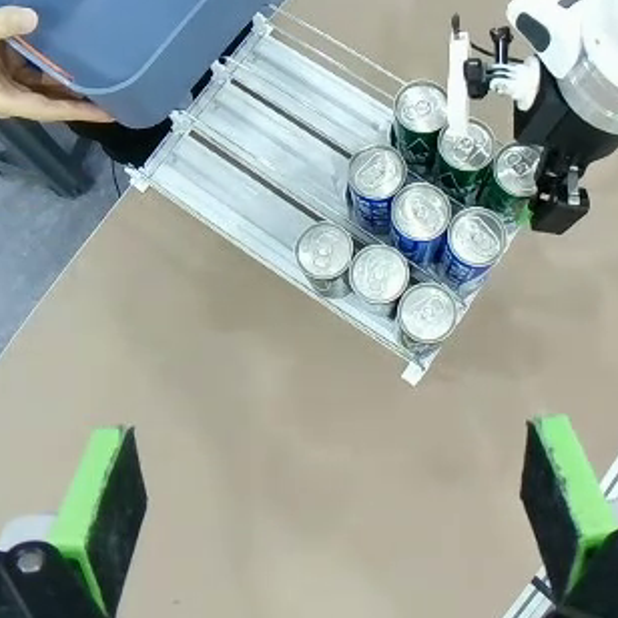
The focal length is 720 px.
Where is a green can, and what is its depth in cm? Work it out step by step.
Position in the image: (466, 183)
Edges: (439, 153), (491, 168)
Apparent span = sqrt((491 - 439)**2 + (168 - 153)**2) = 54 px
True span ~ 4.7 cm
Depth = focal length * true span / apparent span = 720 * 4.7 / 54 = 62.7 cm
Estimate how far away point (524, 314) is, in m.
0.72
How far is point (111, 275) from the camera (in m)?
0.76
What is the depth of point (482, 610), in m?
0.64
